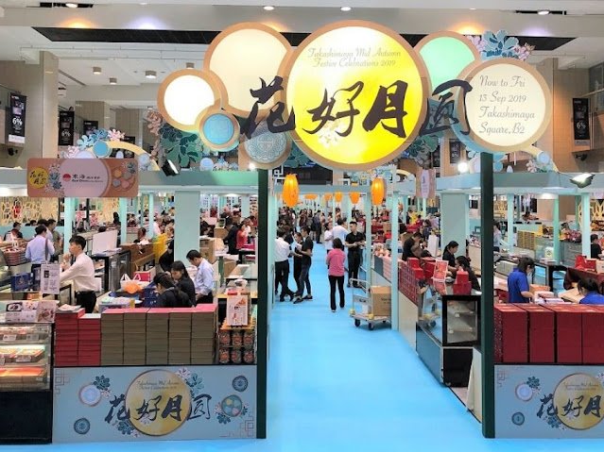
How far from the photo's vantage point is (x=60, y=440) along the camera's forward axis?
4.76 meters

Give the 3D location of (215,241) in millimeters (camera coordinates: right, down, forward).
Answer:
(-2187, 385, 13840)

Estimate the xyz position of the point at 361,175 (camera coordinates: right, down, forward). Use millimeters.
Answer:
(1613, -1357, 14811)

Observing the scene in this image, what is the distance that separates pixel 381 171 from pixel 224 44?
722 centimetres

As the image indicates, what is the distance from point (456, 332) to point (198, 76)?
416 centimetres

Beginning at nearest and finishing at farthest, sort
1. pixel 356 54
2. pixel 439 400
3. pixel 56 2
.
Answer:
pixel 356 54 → pixel 439 400 → pixel 56 2

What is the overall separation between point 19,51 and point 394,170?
37.7ft

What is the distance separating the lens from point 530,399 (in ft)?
16.3

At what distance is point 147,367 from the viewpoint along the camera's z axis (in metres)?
4.81

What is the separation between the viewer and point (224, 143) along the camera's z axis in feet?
14.8

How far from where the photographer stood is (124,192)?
5.15 meters

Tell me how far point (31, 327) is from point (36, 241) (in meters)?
6.12

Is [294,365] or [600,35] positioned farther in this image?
[600,35]

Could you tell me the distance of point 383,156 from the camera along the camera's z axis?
420 centimetres

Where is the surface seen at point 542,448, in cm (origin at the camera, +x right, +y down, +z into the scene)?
(207, 193, 474)

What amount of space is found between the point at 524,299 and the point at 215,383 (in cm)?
412

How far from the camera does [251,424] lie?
4901 millimetres

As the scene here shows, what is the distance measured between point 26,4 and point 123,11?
207cm

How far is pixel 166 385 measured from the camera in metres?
4.82

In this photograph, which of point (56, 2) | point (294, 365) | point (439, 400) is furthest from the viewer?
point (56, 2)

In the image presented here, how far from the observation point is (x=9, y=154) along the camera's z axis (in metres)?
16.4

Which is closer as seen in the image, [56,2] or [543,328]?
[543,328]
